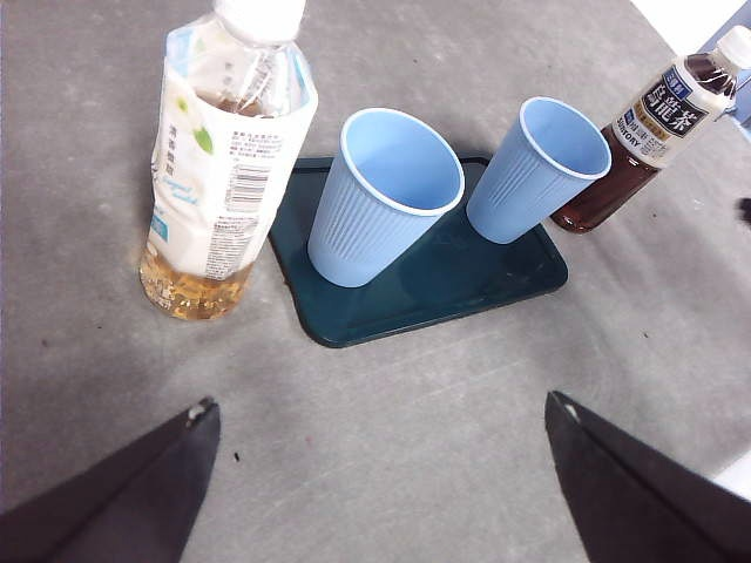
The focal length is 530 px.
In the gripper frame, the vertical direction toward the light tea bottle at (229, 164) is up.
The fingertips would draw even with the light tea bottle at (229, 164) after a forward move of 12.2cm.
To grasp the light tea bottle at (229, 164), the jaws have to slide left.
